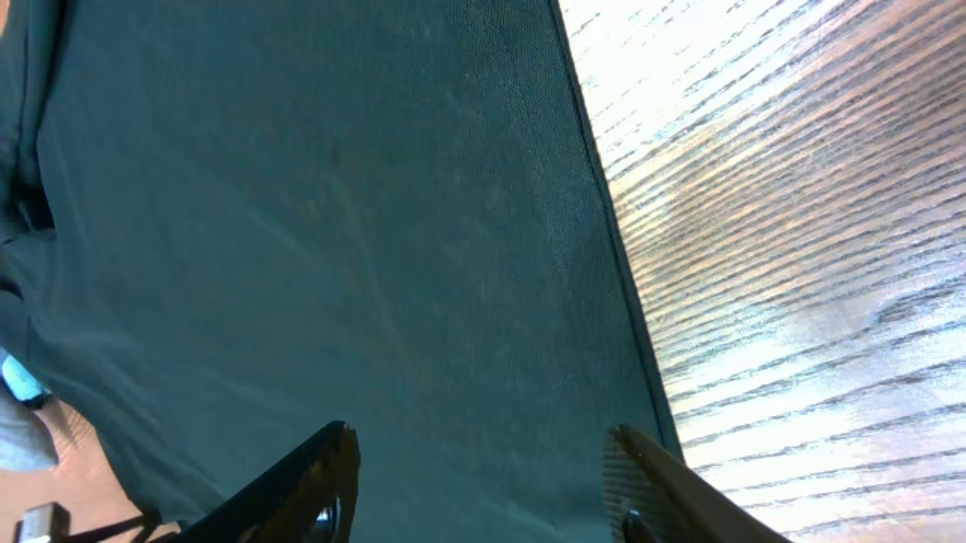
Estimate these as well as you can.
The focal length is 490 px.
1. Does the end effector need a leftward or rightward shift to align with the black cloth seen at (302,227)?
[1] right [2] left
[2]
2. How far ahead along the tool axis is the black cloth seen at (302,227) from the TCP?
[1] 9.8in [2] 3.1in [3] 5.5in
[3]
